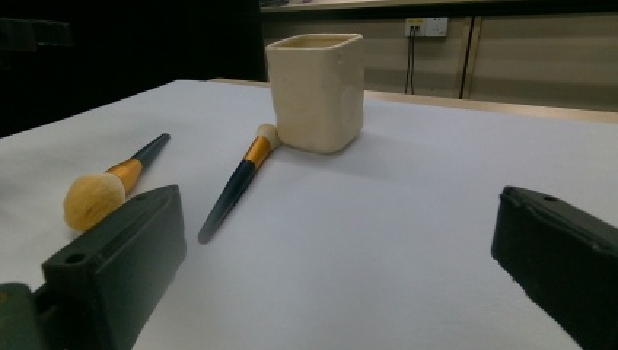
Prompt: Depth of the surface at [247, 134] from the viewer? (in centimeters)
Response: The depth is 40.4 cm.

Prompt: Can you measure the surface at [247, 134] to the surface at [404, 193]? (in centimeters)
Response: Approximately 22.0 cm.

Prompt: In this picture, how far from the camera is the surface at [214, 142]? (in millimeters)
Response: It's roughly 395 mm from the lens.

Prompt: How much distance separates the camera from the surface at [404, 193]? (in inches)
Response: It's about 10.5 in away.

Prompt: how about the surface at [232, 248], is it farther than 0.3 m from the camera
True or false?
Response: false

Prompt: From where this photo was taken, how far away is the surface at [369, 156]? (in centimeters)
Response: Roughly 32.5 cm from the viewpoint.

